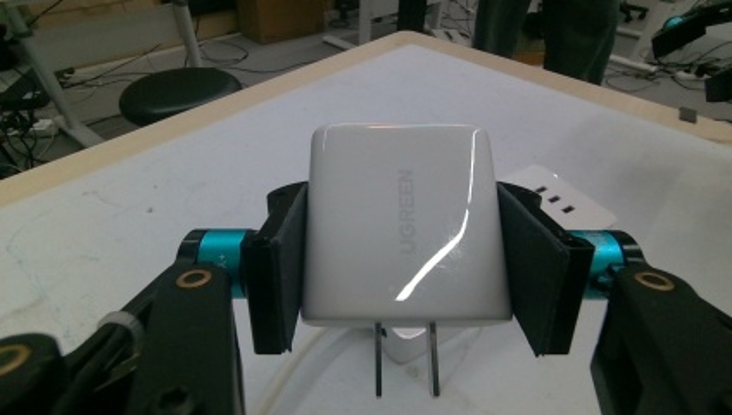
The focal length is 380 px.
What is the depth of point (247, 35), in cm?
251.0
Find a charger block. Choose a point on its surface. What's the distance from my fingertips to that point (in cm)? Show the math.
Where the fingertips would meet: pixel (398, 232), depth ≈ 11.4 cm
Charger block: pixel (404, 267), depth ≈ 9.0 cm
Ahead = object depth - fingertip depth = 9.0 - 11.4 = -2.4 cm
Right of the fingertips ≈ 0.0 cm
Down from the fingertips ≈ 0.7 cm
Distance = √(ahead² + right² + down²) = √((-2.4)² + 0.0² + 0.7²) = 2.5 cm
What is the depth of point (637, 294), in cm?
6.5
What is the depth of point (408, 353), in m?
0.227
